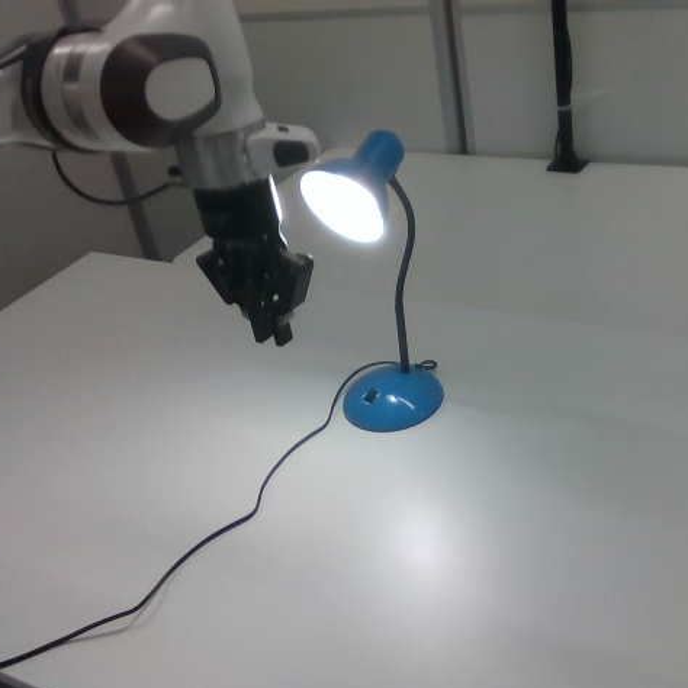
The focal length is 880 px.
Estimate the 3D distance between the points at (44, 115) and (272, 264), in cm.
23.7
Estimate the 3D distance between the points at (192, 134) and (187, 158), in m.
0.02
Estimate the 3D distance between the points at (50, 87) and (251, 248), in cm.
22.9
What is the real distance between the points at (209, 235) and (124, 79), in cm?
19.5
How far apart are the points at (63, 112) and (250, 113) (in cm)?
15.9
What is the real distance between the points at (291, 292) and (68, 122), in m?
0.25
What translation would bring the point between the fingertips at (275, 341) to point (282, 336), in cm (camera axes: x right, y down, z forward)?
1.1, -0.6, -2.0
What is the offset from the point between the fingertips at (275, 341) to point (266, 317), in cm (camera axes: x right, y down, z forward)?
-0.9, -2.6, 0.0
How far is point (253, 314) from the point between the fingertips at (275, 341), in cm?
3.8
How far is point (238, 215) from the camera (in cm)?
82.2
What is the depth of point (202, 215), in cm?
83.8
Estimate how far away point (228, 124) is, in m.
0.78
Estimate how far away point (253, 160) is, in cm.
80.1
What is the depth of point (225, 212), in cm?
82.0
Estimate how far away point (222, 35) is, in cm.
75.5
